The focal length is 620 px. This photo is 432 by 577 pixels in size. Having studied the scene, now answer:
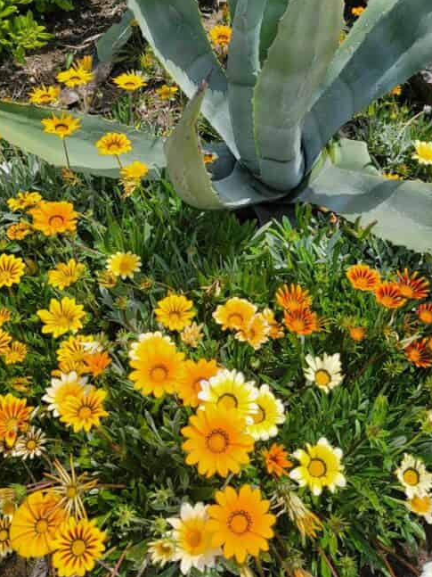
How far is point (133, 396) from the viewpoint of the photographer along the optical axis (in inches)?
57.1

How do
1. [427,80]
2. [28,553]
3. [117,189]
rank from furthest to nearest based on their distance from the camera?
1. [427,80]
2. [117,189]
3. [28,553]

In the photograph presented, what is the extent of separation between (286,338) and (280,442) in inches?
10.2

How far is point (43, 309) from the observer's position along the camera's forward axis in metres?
1.59

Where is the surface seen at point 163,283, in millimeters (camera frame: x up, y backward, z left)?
(17, -1679, 140)

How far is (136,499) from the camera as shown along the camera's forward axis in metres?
1.37

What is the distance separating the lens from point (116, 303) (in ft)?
4.83

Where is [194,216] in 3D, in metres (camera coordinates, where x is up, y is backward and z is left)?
(0.21, -1.80, 0.06)

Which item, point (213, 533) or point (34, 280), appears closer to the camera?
point (213, 533)

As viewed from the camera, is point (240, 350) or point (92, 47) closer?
point (240, 350)

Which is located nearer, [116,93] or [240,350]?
[240,350]

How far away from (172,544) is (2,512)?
33 centimetres

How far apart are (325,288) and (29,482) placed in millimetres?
827

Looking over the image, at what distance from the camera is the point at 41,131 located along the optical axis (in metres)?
1.64

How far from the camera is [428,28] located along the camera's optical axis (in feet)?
5.20

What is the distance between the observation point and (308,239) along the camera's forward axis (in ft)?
5.64

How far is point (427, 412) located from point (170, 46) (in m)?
1.22

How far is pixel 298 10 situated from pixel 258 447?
0.92 meters

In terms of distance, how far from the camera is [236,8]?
1.59 m

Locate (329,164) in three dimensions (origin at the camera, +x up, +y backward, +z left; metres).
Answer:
(0.38, -1.83, -0.35)

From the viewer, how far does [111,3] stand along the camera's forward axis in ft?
10.9

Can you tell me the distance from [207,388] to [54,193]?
41.1 inches

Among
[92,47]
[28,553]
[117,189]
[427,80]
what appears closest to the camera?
[28,553]
